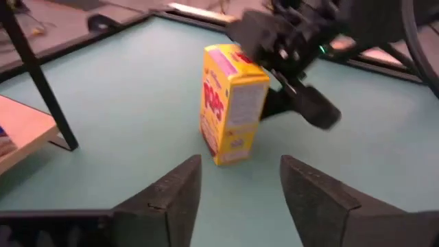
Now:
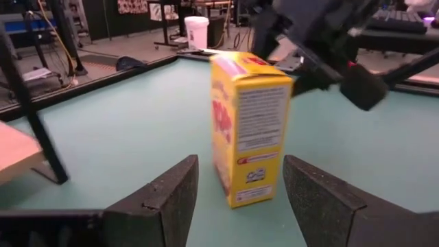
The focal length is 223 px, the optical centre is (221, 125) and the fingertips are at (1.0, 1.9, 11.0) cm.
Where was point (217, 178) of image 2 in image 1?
[204, 141]
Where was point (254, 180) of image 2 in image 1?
[236, 147]
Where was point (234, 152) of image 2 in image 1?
[224, 128]
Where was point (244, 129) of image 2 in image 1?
[232, 113]
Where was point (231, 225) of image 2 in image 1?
[219, 182]
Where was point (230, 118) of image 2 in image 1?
[222, 103]
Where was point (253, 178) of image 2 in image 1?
[235, 145]
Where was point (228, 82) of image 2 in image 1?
[222, 77]
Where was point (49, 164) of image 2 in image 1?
[62, 135]
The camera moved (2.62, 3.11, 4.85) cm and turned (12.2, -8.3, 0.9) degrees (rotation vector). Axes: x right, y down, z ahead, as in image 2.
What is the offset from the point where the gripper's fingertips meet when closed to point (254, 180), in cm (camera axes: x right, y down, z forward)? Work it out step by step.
Match in image 1: (236, 147)
Lens distortion: small
With the camera's turn undone = (236, 147) rotated by (-12.2, 8.3, -0.9) degrees = (271, 197)
Disparity in x = 271 - 254 = 17 px
Pixels from centre = 271 - 221 = 50 px
Depth = (focal length · move right - pixels from centre · move ahead) / disparity = (223 · 2.62 - 50 · 4.85) / 17 = (584.26 - 242.5) / 17 = 341.76 / 17 = 20.1 cm
Right of the camera = (x - centre x) · depth / focal length = (254 - 221) · 20.1 / 223 = 3.0 cm
Down from the camera = (y - centre y) · depth / focal length = (180 - 125) · 20.1 / 223 = 5.0 cm
From the fingertips = (right, down, depth) - fingertips = (3.0, 5.0, 20.1) - (1.0, 1.9, 11.0) = (2.0, 3.1, 9.1) cm
Is that point where the fingertips would close? no
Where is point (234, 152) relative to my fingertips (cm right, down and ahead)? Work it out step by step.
Match in image 1: (224, 128)
Lens distortion: small
With the camera's turn undone = (224, 128) rotated by (-12.2, 8.3, -0.9) degrees = (258, 176)
Disparity in x = 258 - 234 = 24 px
Pixels from centre = 258 - 221 = 37 px
Depth = (focal length · move right - pixels from centre · move ahead) / disparity = (223 · 2.62 - 37 · 4.85) / 24 = (584.26 - 179.45) / 24 = 404.81 / 24 = 16.9 cm
Right of the camera = (x - centre x) · depth / focal length = (234 - 221) · 16.9 / 223 = 1.0 cm
Down from the camera = (y - centre y) · depth / focal length = (152 - 125) · 16.9 / 223 = 2.0 cm
From the fingertips = (right, down, depth) - fingertips = (1.0, 2.0, 16.9) - (1.0, 1.9, 11.0) = (0.0, 0.1, 5.9) cm
Is that point where the fingertips would close? no
